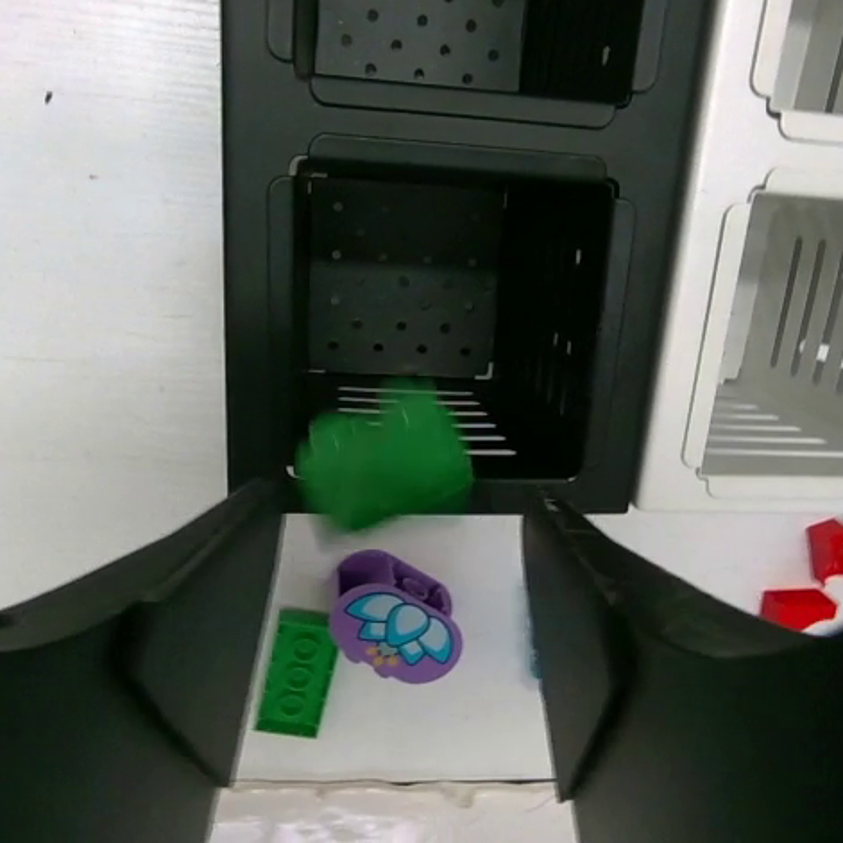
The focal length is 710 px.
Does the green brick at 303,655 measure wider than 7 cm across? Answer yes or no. no
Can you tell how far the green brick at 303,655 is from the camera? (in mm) 335 mm from the camera.
